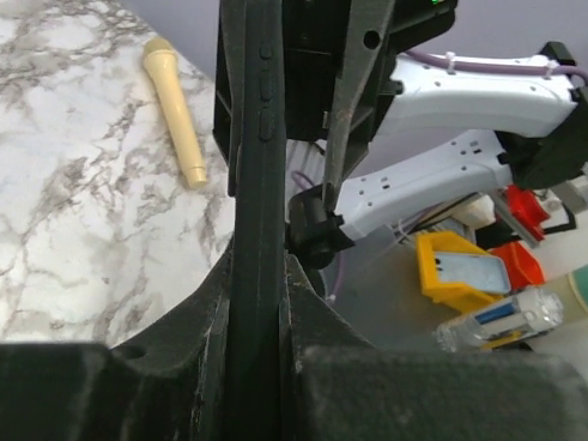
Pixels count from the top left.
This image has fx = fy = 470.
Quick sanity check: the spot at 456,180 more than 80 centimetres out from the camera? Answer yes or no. No.
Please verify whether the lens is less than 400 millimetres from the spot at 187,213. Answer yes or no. No.
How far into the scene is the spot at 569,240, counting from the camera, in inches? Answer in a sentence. The spot at 569,240 lies at roughly 105.3 inches from the camera.
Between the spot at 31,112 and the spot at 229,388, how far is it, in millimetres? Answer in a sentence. Taking depth into account, the spot at 229,388 and the spot at 31,112 are 538 millimetres apart.
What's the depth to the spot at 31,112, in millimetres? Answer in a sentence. The spot at 31,112 is at a depth of 520 millimetres.
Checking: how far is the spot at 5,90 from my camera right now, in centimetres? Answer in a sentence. The distance between the lens and the spot at 5,90 is 51.1 centimetres.
